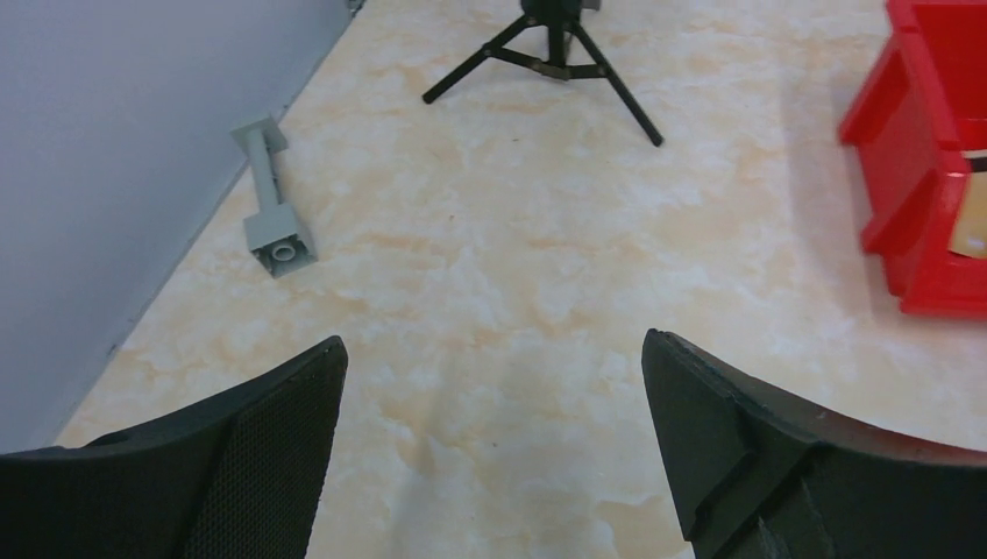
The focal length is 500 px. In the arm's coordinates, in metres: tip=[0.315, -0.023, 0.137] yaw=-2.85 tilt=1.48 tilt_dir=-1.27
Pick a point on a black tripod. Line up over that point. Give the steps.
Black tripod: pixel (560, 22)
Where the gripper would land: (527, 460)
Gap right in the picture ≈ 0.034 m
Gap up in the picture ≈ 0.285 m
Picture right, in the arm's axes = (cos(yaw), sin(yaw)) = (cos(-2.85), sin(-2.85)) = (-0.958, -0.287)
Picture up, in the arm's axes = (-sin(yaw), cos(yaw)) = (0.287, -0.958)
Move = gap right × picture right + gap up × picture up = 0.034 × (-0.958, -0.287) + 0.285 × (0.287, -0.958) = (0.049, -0.283) m
Goal = tip + move = (0.315, -0.023) + (0.049, -0.283) = (0.364, -0.306) m
Length of the move = √(0.049² + (-0.283)²) = 0.287 m
Lined up before moving (within 0.02 m)? 0.287 ≥ 0.02, so no
